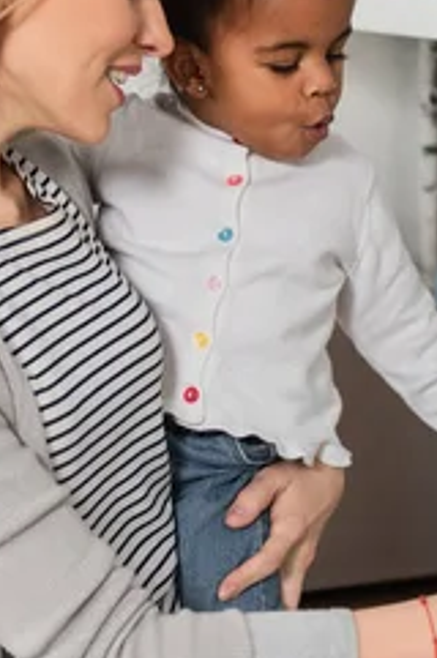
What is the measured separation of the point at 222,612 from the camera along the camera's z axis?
1.46m

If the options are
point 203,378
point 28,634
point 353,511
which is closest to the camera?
point 28,634

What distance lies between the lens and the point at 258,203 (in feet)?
5.58

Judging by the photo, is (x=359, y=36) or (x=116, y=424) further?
(x=359, y=36)

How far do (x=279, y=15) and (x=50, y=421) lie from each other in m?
0.33

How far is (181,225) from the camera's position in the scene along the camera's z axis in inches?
66.5

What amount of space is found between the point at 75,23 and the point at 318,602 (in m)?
1.19

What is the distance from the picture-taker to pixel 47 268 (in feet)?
4.94

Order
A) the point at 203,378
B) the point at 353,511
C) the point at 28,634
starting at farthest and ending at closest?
the point at 353,511, the point at 203,378, the point at 28,634

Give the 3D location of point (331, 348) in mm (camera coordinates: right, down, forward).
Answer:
(113, 19, 2472)

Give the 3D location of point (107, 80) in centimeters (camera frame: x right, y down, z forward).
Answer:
(-7, -15, 146)

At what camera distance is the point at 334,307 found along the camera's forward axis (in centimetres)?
174

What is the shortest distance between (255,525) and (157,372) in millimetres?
144

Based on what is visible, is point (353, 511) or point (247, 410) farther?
point (353, 511)

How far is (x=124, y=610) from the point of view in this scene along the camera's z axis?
1416 mm

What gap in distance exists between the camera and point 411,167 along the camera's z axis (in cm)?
262

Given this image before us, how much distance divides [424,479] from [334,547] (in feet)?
0.39

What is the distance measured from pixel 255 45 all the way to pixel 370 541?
103cm

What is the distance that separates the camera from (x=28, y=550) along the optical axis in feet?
4.56

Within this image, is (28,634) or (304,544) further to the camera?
(304,544)

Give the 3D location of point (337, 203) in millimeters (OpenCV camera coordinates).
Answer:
(83, -87, 1717)

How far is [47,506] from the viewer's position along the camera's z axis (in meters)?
1.39

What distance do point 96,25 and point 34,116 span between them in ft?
0.24
